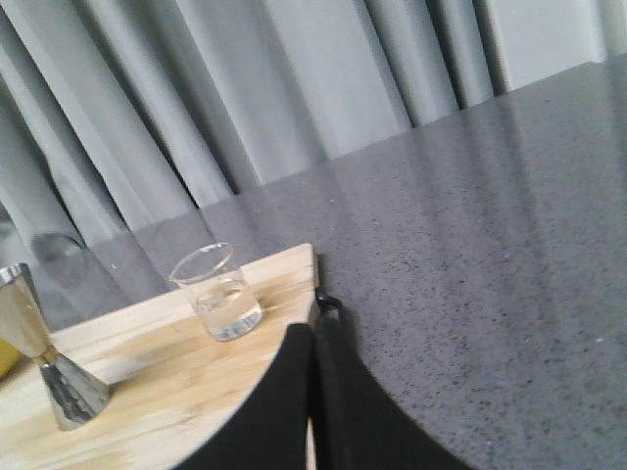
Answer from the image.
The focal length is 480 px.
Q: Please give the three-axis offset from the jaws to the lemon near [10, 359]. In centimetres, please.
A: 27.9 cm left / 20.2 cm down / 27.8 cm forward
